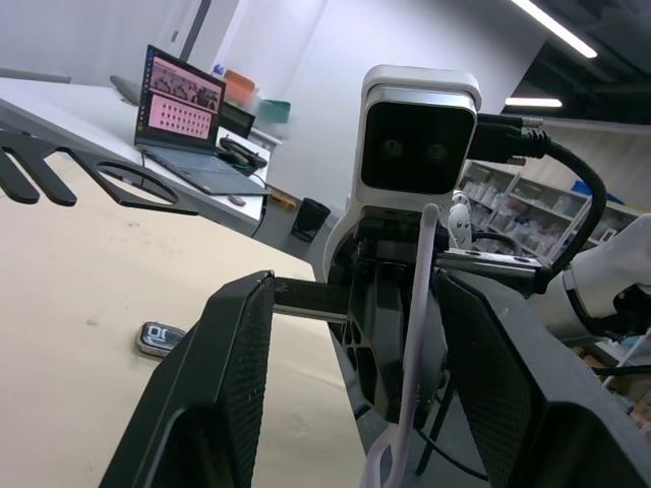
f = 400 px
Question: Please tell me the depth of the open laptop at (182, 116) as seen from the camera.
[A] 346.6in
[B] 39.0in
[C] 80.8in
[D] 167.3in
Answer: [B]

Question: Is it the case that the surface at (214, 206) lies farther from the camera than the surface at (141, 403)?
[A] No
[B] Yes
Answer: [B]

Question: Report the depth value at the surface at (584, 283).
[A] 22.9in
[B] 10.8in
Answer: [B]

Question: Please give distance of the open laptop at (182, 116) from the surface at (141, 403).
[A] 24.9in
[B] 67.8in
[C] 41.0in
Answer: [C]

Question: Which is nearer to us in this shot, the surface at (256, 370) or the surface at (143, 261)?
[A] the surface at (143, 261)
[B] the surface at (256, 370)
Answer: [B]

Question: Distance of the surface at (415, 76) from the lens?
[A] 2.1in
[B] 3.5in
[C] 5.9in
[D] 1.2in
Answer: [C]

